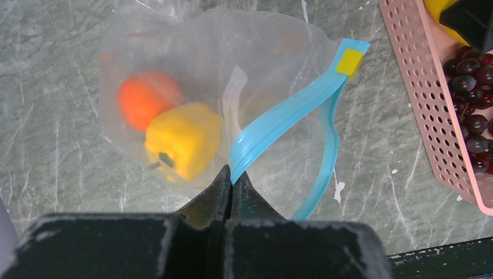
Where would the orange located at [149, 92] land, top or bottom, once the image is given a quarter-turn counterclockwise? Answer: bottom
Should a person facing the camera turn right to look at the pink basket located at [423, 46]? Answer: no
